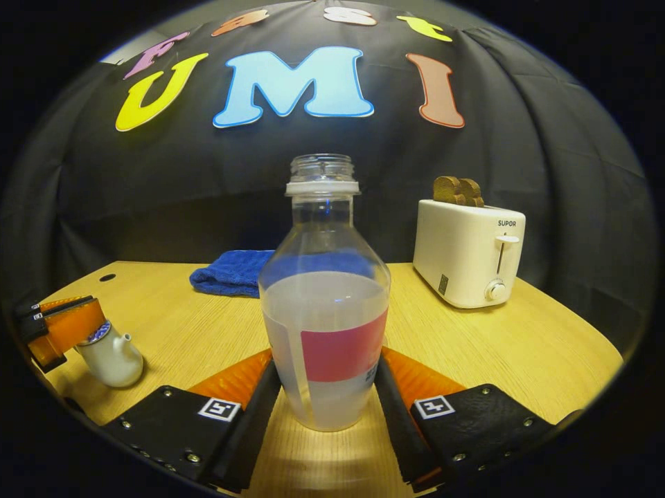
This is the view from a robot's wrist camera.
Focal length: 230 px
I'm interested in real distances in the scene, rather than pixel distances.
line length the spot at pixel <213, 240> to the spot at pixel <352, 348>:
47.8 cm.
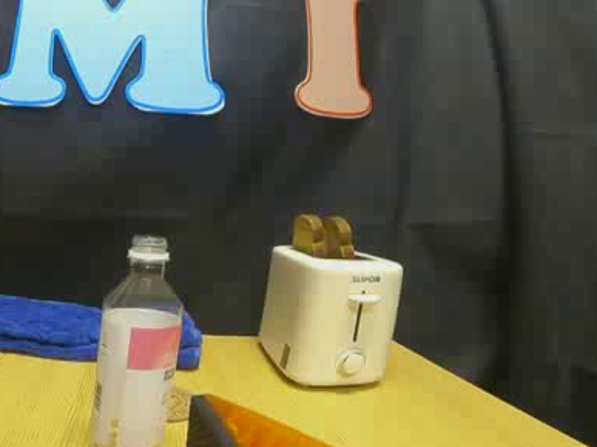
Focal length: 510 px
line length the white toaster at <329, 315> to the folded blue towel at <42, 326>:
34.3 cm.
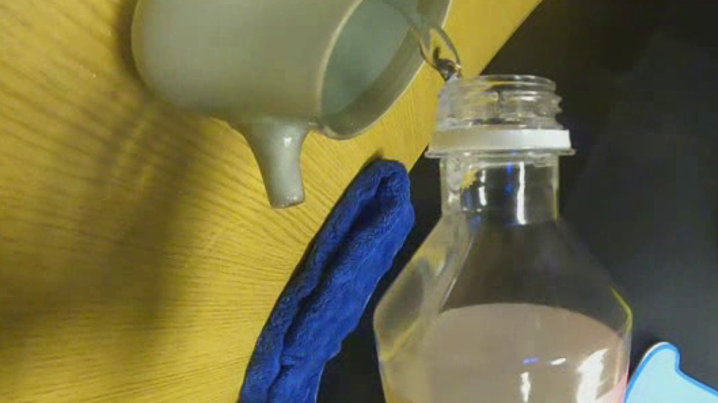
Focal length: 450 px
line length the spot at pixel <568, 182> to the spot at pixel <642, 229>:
10.8 cm.
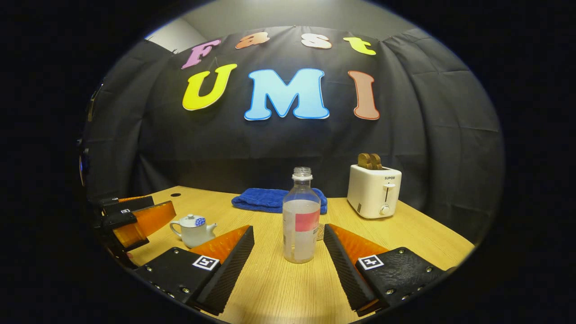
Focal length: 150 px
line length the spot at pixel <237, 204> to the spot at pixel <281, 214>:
15.9 cm.
